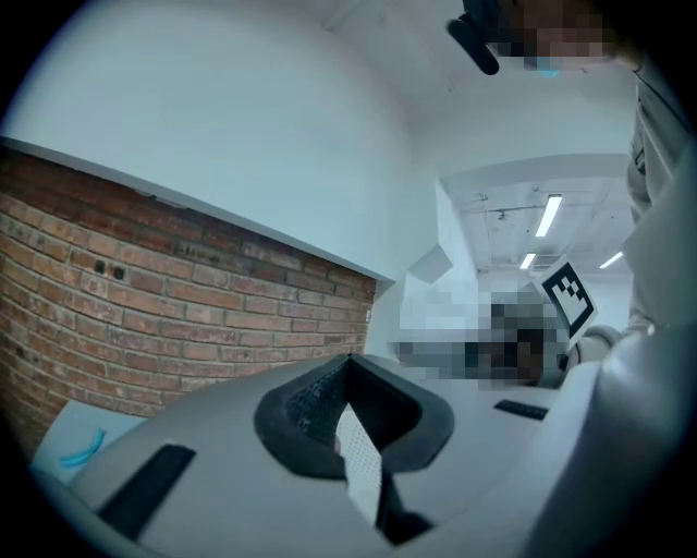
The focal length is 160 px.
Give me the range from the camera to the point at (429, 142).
100.2 cm
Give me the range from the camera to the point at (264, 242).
52.2 cm
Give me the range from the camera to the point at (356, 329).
85.0 cm
